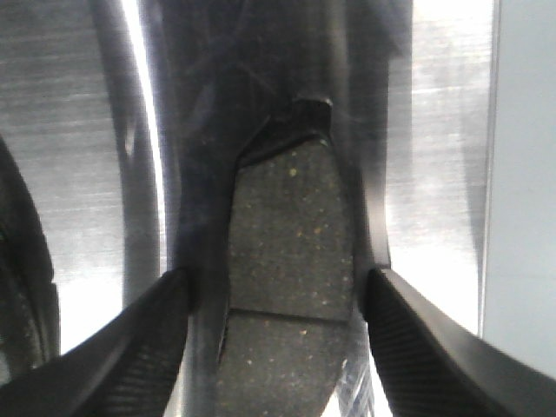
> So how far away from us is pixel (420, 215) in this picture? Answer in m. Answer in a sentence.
It's about 0.116 m away.
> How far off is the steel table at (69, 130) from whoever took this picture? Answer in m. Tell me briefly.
Depth: 0.113 m.
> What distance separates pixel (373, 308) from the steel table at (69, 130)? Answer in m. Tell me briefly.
Roughly 0.093 m in a straight line.
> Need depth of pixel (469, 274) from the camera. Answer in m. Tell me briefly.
About 0.123 m from the camera.
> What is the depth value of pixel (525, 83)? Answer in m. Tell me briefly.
Somewhere near 0.111 m.
